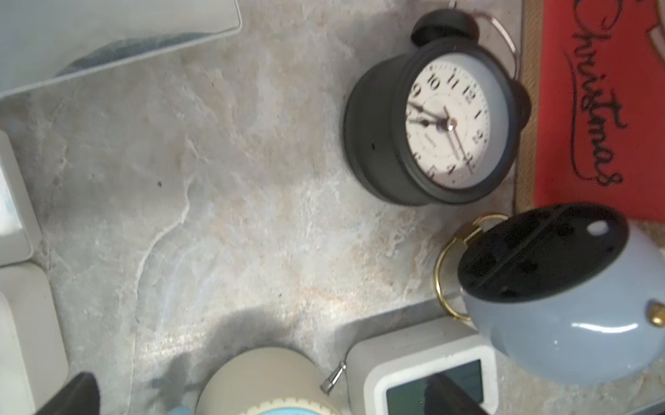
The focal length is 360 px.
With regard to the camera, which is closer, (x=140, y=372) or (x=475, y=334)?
(x=140, y=372)

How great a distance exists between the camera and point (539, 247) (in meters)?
0.217

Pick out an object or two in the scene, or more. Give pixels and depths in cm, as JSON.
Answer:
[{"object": "tan-edged canvas bag", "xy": [663, 134], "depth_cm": 21.1}, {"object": "black twin-bell alarm clock", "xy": [423, 124], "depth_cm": 20.0}, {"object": "grey marbled tabletop", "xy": [208, 190], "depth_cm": 19.8}, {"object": "blue-grey dome clock", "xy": [568, 318], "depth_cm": 17.8}]

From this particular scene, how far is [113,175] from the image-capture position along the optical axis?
0.177m

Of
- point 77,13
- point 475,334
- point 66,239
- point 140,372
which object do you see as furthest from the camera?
point 475,334

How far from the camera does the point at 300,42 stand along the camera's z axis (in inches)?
8.23

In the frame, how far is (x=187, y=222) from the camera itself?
19.5cm

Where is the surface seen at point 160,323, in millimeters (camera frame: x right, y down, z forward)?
(-99, 62, 195)

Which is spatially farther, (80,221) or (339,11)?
(339,11)

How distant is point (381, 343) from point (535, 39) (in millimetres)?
216

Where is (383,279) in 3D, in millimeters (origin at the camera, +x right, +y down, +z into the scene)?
(30, 43, 246)

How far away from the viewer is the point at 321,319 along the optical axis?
23.2 cm

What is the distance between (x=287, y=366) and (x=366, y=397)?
5.0 centimetres

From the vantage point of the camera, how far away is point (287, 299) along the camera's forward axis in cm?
22.2

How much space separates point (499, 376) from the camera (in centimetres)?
28.8

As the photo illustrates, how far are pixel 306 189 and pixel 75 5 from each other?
14.8 centimetres

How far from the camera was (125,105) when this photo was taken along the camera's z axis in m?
0.176

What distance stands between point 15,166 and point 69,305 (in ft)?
0.242
